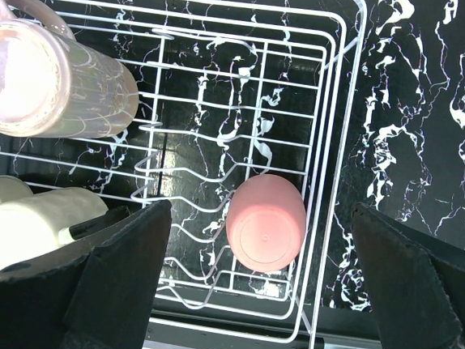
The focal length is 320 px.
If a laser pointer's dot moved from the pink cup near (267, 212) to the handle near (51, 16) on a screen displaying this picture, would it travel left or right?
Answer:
Left.
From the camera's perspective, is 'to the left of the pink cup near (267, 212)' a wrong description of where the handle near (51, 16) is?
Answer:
No.
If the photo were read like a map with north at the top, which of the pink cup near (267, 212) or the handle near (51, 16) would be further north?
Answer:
The handle.
